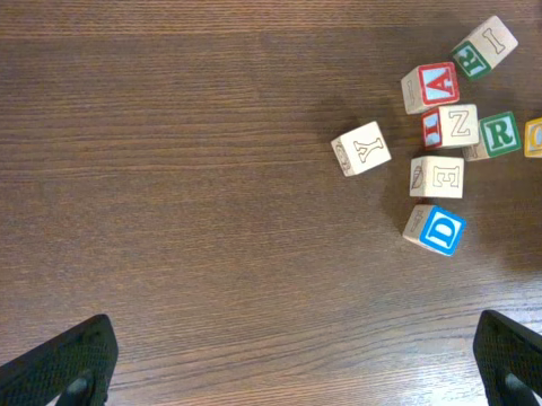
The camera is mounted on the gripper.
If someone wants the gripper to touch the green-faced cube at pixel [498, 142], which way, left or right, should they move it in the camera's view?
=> right
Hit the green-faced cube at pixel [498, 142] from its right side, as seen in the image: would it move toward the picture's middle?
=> yes
